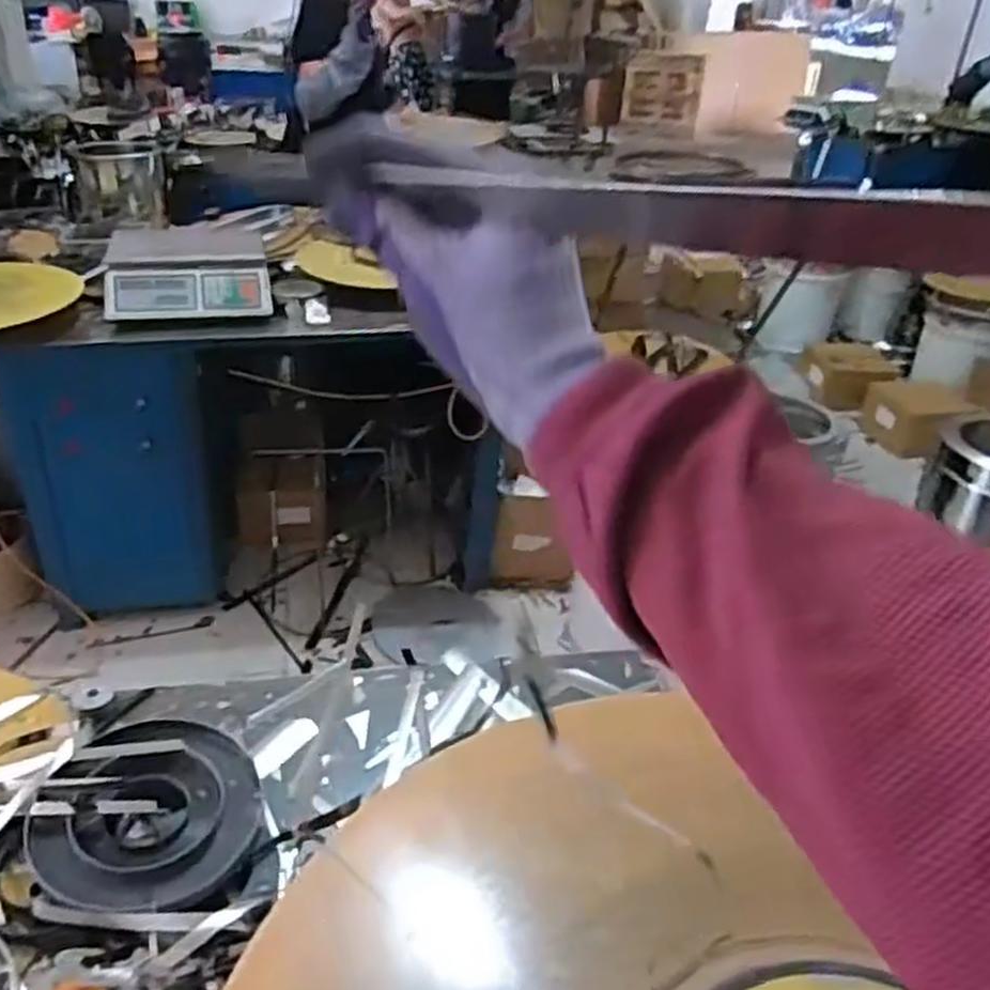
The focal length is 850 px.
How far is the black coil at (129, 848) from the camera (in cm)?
72.0
